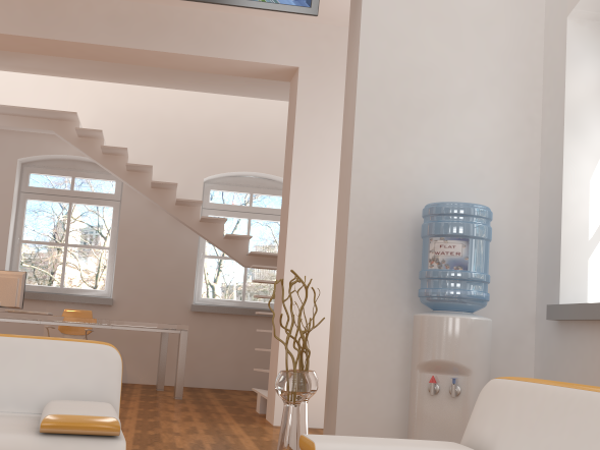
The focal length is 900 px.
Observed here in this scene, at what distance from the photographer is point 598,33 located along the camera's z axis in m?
5.11

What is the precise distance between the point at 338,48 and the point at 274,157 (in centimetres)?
396

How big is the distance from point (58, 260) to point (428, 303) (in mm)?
9268

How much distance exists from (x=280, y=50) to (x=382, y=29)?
2537mm

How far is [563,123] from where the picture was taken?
198 inches

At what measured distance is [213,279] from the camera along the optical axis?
13.4 meters

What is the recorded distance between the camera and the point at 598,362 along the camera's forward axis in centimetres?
442

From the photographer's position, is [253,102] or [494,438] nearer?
[494,438]

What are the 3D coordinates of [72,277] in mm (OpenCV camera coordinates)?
(-3289, 758, 13071)

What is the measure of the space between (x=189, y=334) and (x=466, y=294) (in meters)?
6.94

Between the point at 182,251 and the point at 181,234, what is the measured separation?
22cm

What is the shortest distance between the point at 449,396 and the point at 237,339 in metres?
6.82

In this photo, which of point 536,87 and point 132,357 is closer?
point 536,87

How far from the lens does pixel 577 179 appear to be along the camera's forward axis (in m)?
4.99

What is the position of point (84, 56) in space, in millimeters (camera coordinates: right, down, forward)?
(-1876, -1464, 7786)

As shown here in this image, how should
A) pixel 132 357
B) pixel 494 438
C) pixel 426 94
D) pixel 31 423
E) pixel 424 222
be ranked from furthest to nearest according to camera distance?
pixel 132 357, pixel 426 94, pixel 424 222, pixel 31 423, pixel 494 438

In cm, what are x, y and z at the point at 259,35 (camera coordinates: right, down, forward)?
(-35, -162, 764)

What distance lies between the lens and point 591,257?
496 cm

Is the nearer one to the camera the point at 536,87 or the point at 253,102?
the point at 536,87

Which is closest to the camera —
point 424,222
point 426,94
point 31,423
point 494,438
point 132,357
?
point 494,438

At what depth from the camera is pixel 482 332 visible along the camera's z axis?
468cm

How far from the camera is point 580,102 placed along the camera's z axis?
16.5ft

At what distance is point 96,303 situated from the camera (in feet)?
35.9
